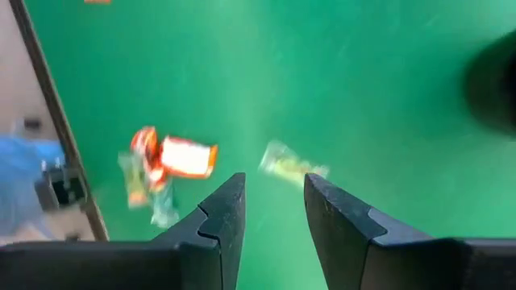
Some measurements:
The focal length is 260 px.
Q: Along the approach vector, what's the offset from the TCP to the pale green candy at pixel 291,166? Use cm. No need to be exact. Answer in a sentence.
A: The remaining forward travel before the fingers are even with the pale green candy at pixel 291,166 is 19 centimeters.
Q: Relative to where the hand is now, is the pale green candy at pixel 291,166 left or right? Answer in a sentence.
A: To reach the pale green candy at pixel 291,166, the hand has to go right.
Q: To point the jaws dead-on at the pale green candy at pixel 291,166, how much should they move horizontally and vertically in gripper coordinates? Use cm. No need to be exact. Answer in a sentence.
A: In the gripper frame, pointing the fingers straight at the pale green candy at pixel 291,166 calls for a shift of 3 centimeters to the right and 8 centimeters down.
